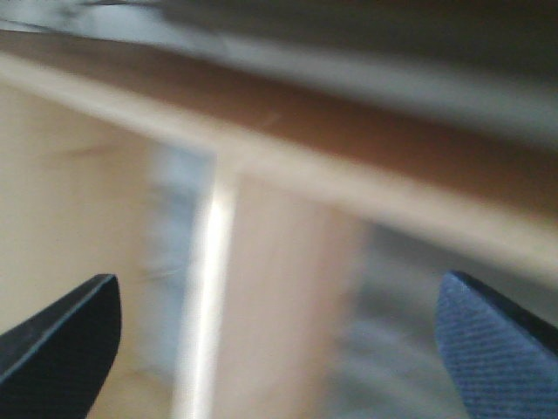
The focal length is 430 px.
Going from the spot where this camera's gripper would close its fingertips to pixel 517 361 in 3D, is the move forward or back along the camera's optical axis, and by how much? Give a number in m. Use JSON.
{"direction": "back", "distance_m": 0.035}

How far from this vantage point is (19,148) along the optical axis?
533 millimetres

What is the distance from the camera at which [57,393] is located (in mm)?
87

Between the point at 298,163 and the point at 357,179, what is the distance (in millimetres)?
38

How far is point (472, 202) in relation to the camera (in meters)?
0.24

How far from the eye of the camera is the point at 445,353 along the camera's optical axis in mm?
116

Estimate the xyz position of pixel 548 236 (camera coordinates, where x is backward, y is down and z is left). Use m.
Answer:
(-0.216, 0.020, -0.135)

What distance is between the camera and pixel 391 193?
0.815 feet

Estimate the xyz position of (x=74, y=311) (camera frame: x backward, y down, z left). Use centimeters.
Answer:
(-9.4, 2.5, 4.4)

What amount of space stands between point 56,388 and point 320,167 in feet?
0.65

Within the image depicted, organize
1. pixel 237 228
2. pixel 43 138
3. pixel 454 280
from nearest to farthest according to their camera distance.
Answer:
1. pixel 454 280
2. pixel 237 228
3. pixel 43 138

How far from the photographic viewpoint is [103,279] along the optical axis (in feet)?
0.36

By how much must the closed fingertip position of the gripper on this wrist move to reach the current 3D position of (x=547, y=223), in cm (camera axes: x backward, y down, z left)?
(-10.4, -1.6, -13.9)

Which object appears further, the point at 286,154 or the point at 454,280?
the point at 286,154

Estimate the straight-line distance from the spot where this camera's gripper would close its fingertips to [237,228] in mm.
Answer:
194

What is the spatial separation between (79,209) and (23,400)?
24.27 inches

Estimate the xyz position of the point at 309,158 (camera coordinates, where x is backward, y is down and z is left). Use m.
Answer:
(-0.268, -0.023, -0.020)

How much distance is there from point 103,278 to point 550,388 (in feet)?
0.33

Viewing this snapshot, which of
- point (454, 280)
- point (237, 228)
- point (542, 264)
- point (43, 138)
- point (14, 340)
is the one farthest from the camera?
point (43, 138)

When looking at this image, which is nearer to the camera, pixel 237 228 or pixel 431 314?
pixel 237 228

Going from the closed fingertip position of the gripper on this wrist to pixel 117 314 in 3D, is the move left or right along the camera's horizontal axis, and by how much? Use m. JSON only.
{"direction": "left", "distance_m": 0.043}

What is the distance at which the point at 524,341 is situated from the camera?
83mm

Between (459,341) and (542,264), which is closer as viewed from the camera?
(459,341)

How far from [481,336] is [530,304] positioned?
538 millimetres

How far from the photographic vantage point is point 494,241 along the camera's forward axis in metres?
0.23

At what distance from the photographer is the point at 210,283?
1.056 feet

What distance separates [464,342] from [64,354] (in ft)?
0.30
